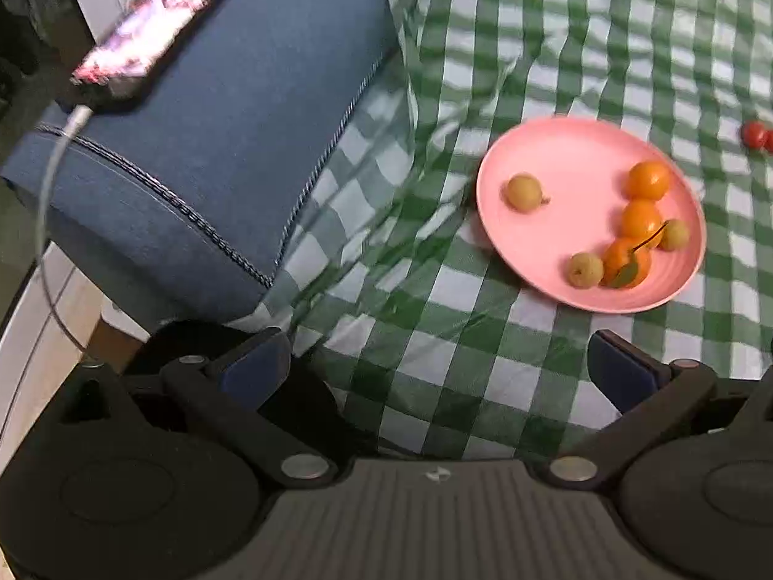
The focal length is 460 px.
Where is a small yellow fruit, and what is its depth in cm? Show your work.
Position in the image: (584, 271)
Edge pixels: (566, 270), (604, 270)
Size in the image = 604 - 566 = 38 px
Physical size: about 2.9 cm
Depth = focal length * physical size / size in the image = 460 * 2.9 / 38 = 35.1 cm
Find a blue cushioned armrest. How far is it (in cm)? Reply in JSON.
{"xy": [175, 198], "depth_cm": 21.2}
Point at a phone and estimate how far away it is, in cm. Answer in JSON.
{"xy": [120, 71], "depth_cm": 21.7}
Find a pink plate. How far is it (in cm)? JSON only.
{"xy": [581, 162], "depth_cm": 40.3}
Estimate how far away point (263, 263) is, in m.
0.271
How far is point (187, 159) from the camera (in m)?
0.223
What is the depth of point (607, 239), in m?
0.359
